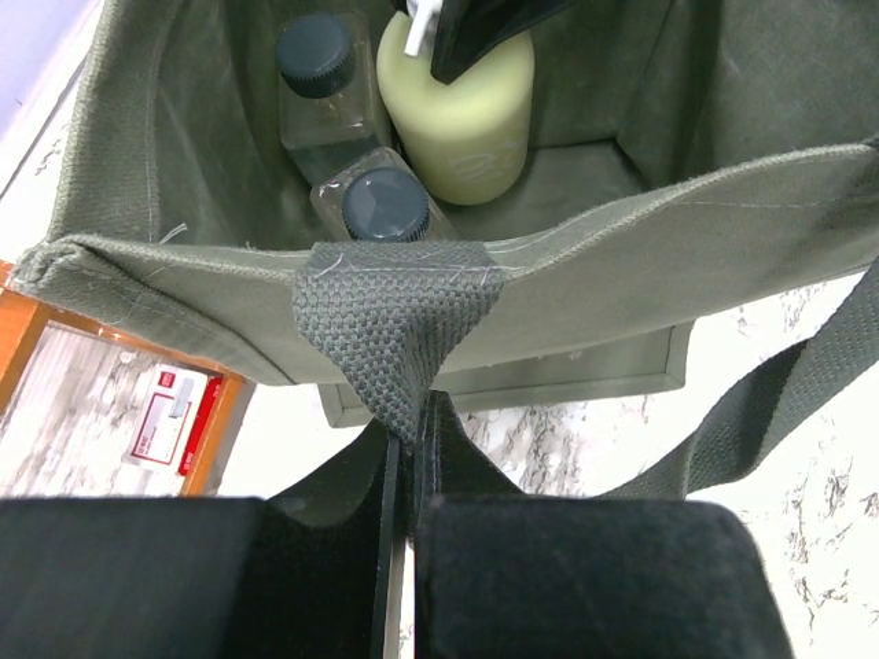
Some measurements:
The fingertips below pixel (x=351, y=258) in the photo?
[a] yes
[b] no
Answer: a
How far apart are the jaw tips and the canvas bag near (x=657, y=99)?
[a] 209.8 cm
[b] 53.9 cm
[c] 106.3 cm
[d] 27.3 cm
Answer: d
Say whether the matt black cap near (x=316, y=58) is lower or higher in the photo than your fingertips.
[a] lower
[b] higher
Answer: b
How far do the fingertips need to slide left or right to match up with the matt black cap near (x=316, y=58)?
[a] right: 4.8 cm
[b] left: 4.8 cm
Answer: b
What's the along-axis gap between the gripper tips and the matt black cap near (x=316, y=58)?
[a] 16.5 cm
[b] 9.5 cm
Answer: a
